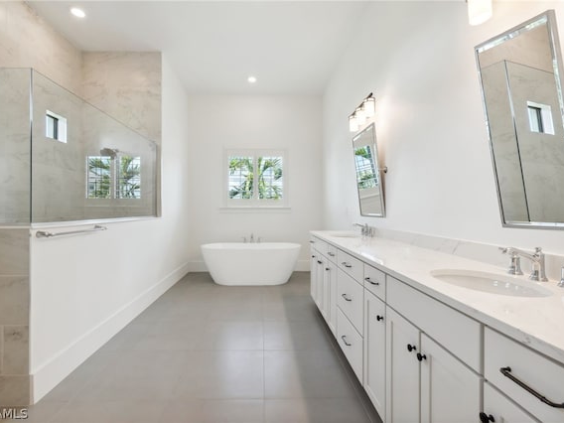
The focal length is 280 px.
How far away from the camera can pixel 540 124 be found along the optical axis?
1109mm

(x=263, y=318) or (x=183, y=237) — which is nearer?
(x=263, y=318)

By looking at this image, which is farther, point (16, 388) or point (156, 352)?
point (156, 352)

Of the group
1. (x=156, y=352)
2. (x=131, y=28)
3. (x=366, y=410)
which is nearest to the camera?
(x=366, y=410)

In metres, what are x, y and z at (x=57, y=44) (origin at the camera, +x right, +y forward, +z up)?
(-2.60, 3.13, 1.93)

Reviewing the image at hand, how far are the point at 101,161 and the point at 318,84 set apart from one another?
11.0 feet

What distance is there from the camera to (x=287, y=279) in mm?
4124

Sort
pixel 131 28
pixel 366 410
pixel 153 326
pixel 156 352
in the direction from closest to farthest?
1. pixel 366 410
2. pixel 156 352
3. pixel 153 326
4. pixel 131 28

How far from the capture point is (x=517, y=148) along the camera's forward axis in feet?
4.00

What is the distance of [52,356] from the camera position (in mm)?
1719

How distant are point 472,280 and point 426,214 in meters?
0.76

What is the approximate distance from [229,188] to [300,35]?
260cm

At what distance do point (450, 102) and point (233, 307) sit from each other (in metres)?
2.72

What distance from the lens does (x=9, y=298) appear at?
5.13 feet

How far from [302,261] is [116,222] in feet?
10.2

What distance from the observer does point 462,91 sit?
1554 millimetres

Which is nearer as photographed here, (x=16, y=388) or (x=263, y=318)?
(x=16, y=388)

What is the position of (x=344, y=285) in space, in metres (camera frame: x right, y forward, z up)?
(0.43, 1.95, -0.52)

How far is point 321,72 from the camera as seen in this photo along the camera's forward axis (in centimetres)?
412

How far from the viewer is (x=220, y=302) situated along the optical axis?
10.7 feet

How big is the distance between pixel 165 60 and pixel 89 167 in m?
1.90

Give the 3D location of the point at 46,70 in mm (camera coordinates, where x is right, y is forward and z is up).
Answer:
(-2592, 2966, 1542)

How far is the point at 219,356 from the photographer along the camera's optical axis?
2049 mm
